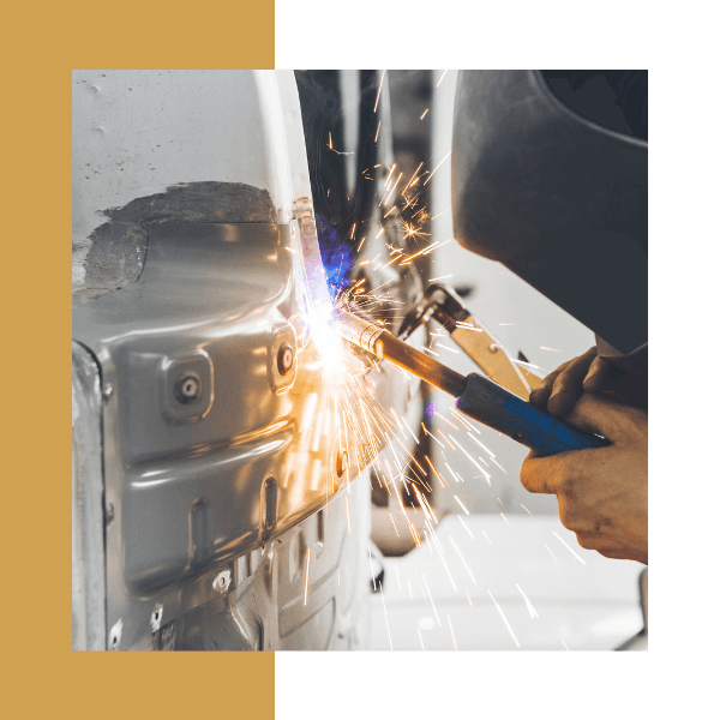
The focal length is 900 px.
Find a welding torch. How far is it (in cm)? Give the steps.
Position in the image: (471, 393)
Endpoints: (334, 318), (605, 445)
Span in the image = √((605 - 334)² + (445 - 318)²) = 299 px
Real span ≈ 21.1 cm
Depth = focal length × real span / span in the image = 900 × 21.1 / 299 = 63.5 cm
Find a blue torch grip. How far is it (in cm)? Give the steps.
Position in the image: (521, 419)
Endpoints: (463, 393), (604, 447)
Span in the image = √((604 - 463)² + (447 - 393)²) = 151 px
Real span ≈ 10.6 cm
Depth = focal length × real span / span in the image = 900 × 10.6 / 151 = 63.2 cm
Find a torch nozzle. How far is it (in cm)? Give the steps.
Position in the image: (397, 352)
Endpoints: (335, 317), (463, 389)
Span in the image = √((463 - 335)² + (389 - 317)²) = 147 px
Real span ≈ 10.3 cm
Depth = focal length × real span / span in the image = 900 × 10.3 / 147 = 63.1 cm
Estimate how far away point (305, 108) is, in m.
0.621
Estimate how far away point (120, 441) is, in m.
0.536
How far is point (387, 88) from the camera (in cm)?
64.0
